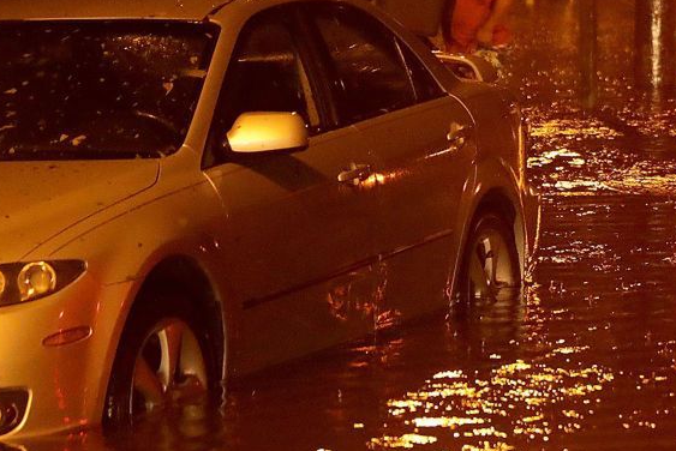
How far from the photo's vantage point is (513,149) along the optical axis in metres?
10.2

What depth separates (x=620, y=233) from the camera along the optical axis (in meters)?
12.8

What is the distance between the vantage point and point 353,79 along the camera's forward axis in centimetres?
899

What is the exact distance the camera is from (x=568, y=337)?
9.61 m

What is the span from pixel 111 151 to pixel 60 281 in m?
0.89

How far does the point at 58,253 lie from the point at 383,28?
8.42 ft

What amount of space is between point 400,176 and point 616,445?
168 centimetres

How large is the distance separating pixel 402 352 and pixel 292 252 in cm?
102

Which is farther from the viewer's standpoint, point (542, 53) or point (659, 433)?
point (542, 53)

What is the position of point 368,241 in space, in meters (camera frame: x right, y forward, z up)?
(0.10, 8.71, -0.06)

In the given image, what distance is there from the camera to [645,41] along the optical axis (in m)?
21.8

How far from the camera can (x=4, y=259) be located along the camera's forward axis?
707 centimetres

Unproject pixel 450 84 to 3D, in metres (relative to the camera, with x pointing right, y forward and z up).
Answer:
(0.44, 9.76, 0.55)

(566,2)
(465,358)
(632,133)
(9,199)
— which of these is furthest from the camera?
(566,2)

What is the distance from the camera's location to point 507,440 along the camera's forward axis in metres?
7.69

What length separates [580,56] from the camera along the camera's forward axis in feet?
66.1

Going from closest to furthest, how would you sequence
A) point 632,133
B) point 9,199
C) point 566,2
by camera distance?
point 9,199 → point 632,133 → point 566,2

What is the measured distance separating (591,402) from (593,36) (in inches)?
468

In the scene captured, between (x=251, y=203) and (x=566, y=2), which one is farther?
(x=566, y=2)

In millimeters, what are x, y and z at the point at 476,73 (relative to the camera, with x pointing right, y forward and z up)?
(580, 10608, 638)

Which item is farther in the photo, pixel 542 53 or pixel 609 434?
pixel 542 53

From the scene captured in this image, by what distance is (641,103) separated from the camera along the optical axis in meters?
20.8

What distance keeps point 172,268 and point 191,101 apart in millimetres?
776
